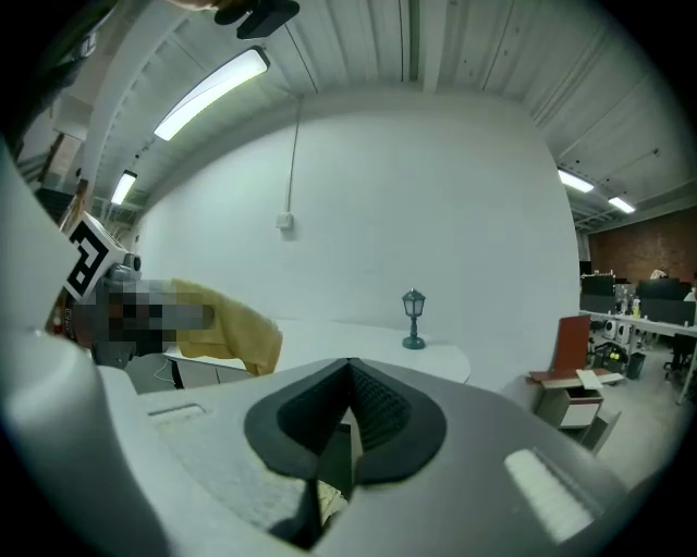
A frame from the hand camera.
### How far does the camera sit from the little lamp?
0.478m

